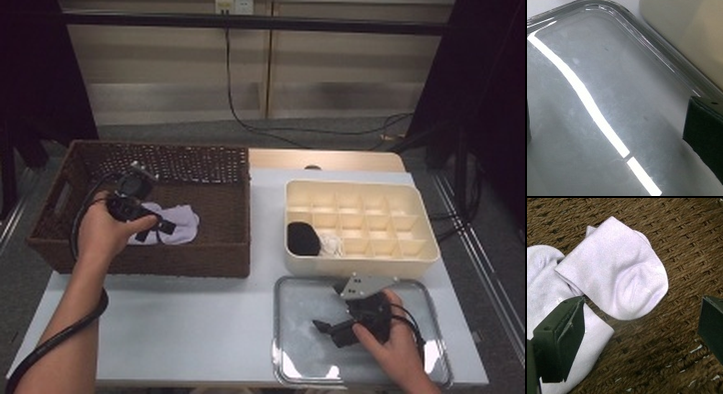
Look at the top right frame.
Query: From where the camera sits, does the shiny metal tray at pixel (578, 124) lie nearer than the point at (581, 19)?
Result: Yes.
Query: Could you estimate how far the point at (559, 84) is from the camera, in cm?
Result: 11.5
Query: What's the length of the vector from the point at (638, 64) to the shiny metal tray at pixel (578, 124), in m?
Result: 0.055
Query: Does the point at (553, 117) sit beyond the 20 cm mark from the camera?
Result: No.
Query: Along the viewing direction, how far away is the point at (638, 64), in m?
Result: 0.132
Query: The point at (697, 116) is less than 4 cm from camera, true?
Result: No.
